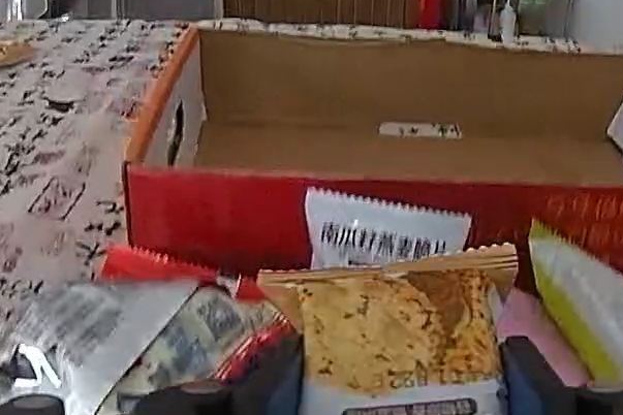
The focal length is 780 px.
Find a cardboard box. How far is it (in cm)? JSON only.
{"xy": [577, 141], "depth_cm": 57.5}
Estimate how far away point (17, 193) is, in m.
0.415
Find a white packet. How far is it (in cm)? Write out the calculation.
Position in the image: (352, 234)
Endpoints: (308, 228), (469, 228)
Size in the image = 469 - 308 = 161 px
Real size ~ 6.4 cm
Distance from the camera = focal length * real size / size in the image = 780 * 6.4 / 161 = 31.0 cm
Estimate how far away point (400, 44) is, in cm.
53.2
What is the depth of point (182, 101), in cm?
44.6
